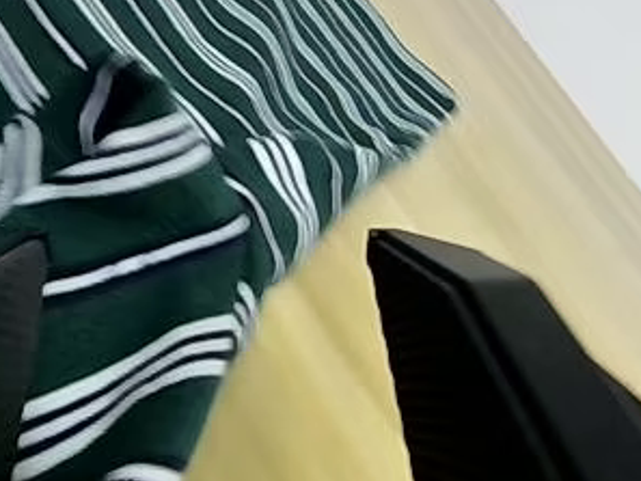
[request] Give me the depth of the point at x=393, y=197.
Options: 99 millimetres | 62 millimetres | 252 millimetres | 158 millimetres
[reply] 252 millimetres
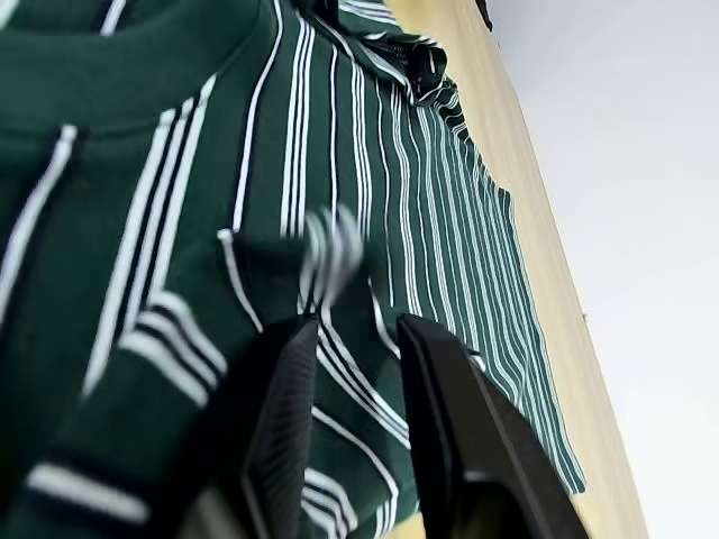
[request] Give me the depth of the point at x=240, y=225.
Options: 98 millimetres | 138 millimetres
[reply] 98 millimetres
